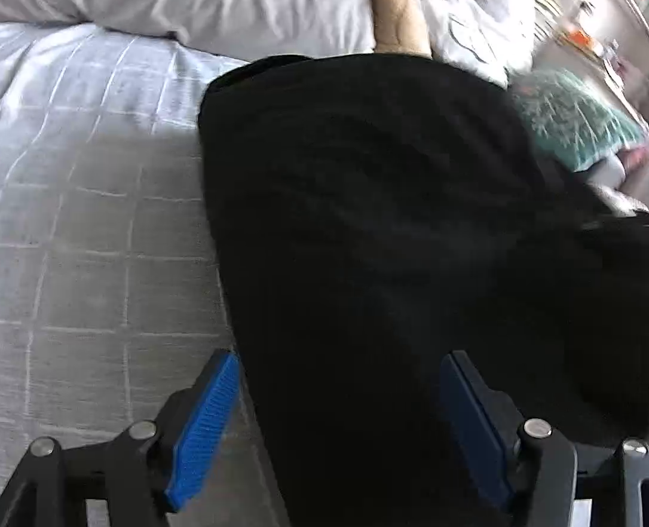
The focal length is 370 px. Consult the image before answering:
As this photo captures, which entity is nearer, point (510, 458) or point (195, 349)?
point (510, 458)

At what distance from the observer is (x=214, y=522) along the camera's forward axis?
0.510ft

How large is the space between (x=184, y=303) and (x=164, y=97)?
262 millimetres

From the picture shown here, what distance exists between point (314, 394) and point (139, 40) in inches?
19.30

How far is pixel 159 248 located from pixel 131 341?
0.078 metres

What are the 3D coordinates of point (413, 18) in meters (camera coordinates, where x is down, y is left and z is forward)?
(-0.400, -0.140, 0.489)

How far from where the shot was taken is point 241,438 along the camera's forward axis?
191mm

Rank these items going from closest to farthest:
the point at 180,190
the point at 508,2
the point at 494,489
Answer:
1. the point at 494,489
2. the point at 180,190
3. the point at 508,2

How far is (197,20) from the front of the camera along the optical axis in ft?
1.299

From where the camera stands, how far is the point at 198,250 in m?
0.269

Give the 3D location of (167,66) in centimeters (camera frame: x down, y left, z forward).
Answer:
(-24.3, 19.7, 37.8)

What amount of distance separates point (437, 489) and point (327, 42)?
1.736ft

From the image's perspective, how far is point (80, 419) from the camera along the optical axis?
0.161 meters

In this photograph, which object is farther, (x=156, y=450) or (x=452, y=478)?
(x=452, y=478)

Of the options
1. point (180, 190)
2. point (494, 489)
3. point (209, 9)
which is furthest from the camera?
point (209, 9)

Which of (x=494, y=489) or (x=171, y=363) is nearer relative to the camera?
(x=494, y=489)

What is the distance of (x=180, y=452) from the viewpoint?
65mm

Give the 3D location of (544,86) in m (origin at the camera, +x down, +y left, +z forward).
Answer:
(-0.444, -0.539, 0.716)

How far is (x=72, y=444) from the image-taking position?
15.0cm

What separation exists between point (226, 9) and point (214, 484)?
0.518 meters

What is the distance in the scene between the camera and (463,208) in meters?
0.202

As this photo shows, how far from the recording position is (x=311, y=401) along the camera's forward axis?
14.0cm

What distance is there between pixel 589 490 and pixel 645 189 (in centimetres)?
186.3
